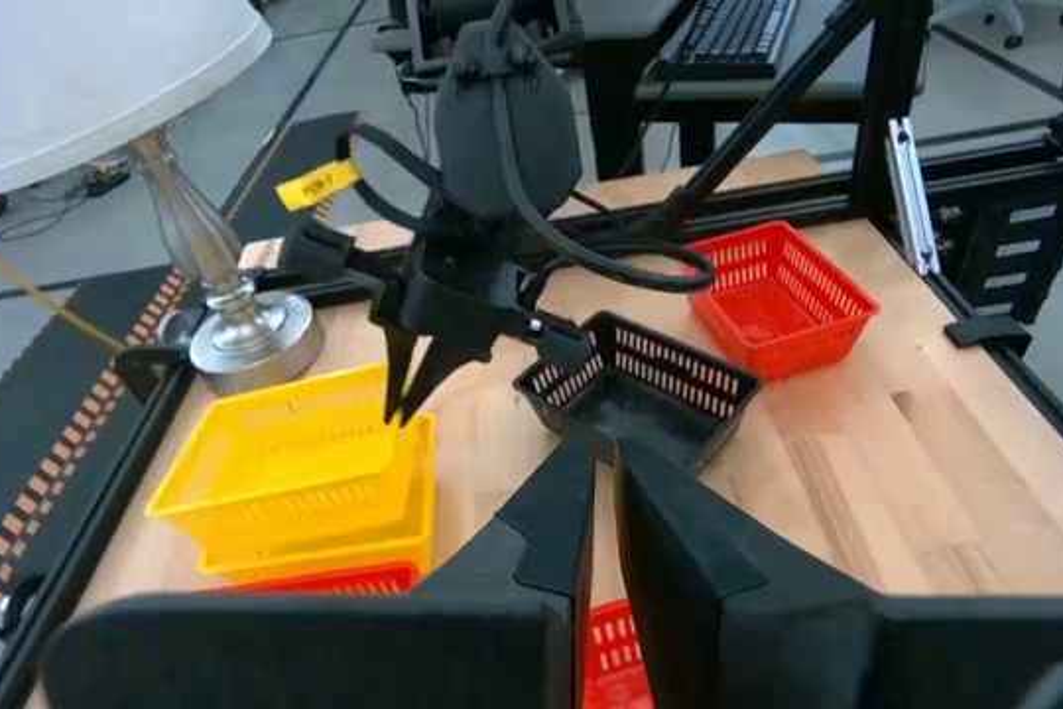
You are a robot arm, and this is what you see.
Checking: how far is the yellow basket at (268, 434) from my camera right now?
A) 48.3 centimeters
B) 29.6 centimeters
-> A
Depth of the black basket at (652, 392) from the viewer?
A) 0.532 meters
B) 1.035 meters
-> A
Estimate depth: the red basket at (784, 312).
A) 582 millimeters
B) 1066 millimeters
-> A
